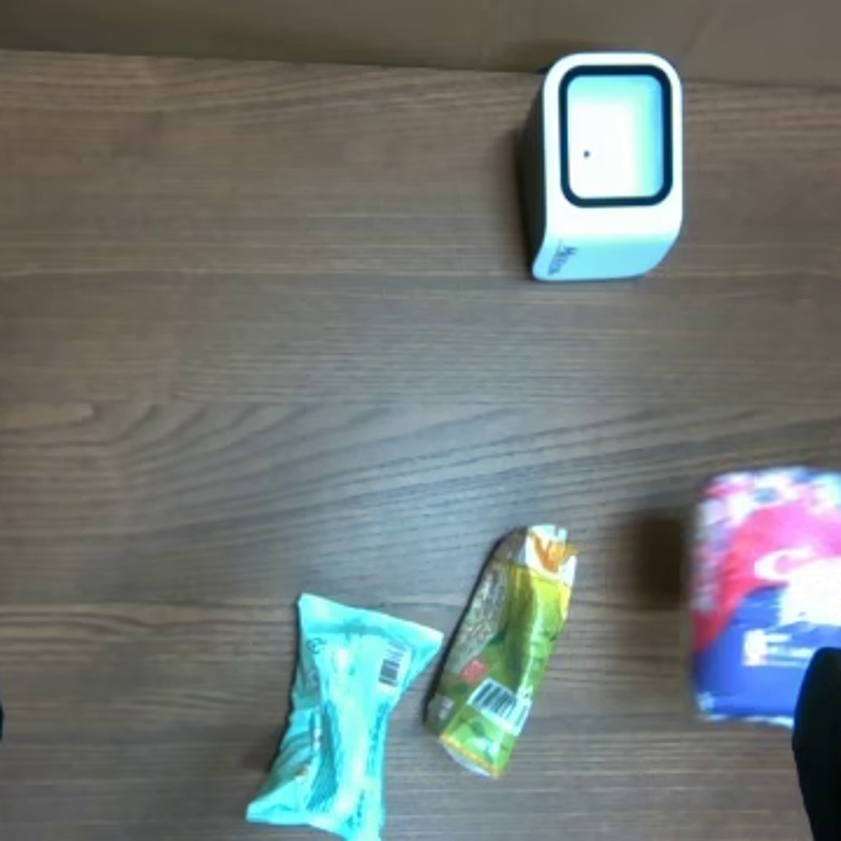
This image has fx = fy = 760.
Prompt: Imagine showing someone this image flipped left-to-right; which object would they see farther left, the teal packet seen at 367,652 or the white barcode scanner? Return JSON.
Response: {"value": "the white barcode scanner"}

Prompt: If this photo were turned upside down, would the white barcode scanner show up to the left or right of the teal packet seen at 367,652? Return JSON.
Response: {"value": "left"}

